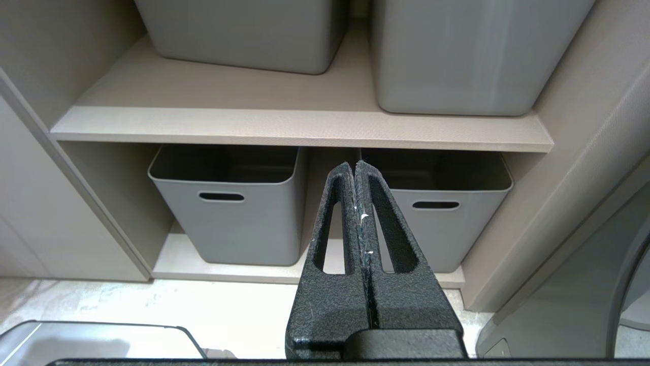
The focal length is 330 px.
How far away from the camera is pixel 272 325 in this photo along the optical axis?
67.6 cm

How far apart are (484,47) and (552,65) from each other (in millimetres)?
96

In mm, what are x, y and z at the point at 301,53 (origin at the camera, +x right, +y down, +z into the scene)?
(-40, -202, 514)

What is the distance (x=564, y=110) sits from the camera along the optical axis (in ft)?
1.356

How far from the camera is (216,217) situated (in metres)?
0.586

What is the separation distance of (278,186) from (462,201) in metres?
0.292

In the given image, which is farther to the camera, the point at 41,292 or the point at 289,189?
the point at 41,292

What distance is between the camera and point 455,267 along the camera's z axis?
27.37 inches

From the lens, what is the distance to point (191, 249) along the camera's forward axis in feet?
2.457

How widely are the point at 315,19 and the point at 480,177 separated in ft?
1.306

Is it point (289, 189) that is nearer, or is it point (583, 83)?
point (583, 83)

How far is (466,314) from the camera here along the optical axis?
698 mm

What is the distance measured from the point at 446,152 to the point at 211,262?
0.589m

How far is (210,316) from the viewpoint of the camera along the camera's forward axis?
2.251ft

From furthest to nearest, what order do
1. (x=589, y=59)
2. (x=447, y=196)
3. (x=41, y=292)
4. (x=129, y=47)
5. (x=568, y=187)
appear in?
(x=41, y=292), (x=129, y=47), (x=447, y=196), (x=568, y=187), (x=589, y=59)

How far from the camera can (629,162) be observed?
37.4 centimetres

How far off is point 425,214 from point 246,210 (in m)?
0.304

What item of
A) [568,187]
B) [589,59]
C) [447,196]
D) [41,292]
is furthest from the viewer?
[41,292]

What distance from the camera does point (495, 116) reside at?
1.524 feet

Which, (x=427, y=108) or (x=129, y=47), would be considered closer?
(x=427, y=108)

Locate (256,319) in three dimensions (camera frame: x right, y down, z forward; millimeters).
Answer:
(-147, 287, 684)

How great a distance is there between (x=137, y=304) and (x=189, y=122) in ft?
1.564

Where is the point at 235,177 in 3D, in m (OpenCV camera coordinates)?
(-0.231, -0.013, 0.829)
